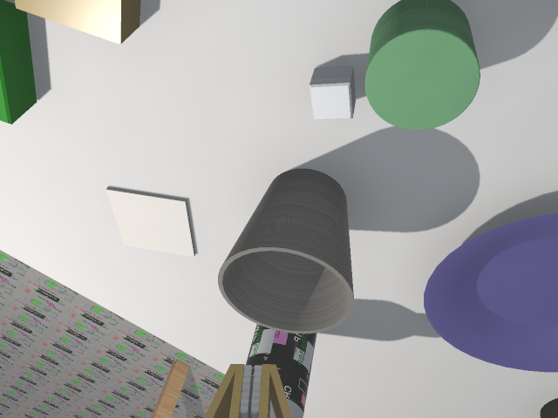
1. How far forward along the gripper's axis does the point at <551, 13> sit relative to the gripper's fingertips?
6.0 in.
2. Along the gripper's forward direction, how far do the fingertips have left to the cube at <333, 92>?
6.2 in.
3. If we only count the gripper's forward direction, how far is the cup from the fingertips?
6.5 in.
